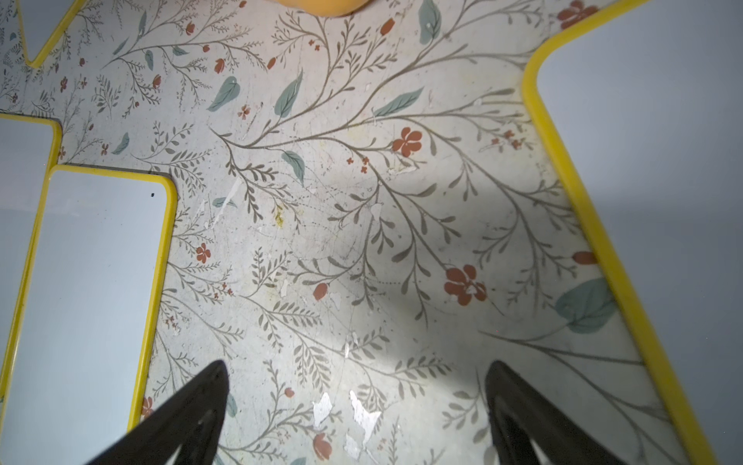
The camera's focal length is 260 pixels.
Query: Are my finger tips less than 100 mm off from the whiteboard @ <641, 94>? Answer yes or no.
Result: No.
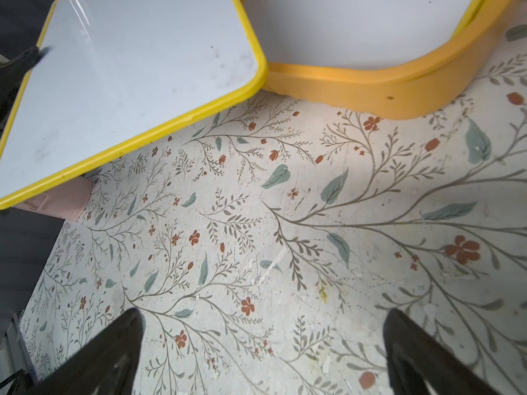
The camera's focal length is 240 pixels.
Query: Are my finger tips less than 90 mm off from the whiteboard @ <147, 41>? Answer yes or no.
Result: No.
